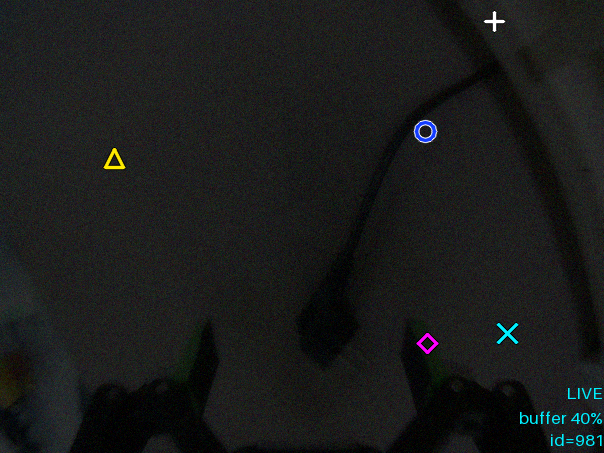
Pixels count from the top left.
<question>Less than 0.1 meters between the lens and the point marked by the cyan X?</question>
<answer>No</answer>
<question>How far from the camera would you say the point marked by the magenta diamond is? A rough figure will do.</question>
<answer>Approx. 0.11 meters</answer>
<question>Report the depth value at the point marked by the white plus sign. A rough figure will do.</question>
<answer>Approx. 0.14 meters</answer>
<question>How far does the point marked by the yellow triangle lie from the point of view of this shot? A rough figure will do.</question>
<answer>Approx. 0.22 meters</answer>
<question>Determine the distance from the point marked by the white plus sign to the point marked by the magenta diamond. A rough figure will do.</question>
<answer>Approx. 0.16 meters</answer>
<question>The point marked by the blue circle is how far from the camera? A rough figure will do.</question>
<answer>Approx. 0.20 meters</answer>
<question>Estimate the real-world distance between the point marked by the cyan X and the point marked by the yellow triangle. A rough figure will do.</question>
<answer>Approx. 0.32 meters</answer>
